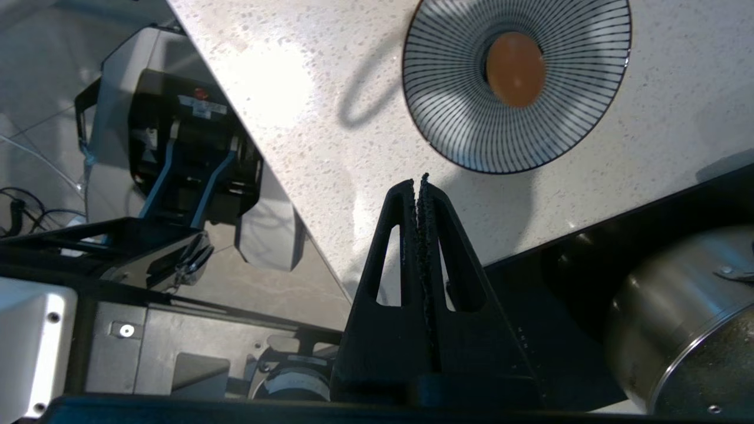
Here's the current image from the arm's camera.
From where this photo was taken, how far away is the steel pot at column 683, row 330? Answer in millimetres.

335 millimetres

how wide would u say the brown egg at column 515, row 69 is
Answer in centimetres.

4.5 centimetres

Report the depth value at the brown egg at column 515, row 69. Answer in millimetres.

296 millimetres

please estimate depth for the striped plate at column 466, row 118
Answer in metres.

0.336 metres

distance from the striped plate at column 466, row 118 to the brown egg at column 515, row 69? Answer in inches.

2.3 inches

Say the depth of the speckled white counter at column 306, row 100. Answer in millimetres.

339 millimetres

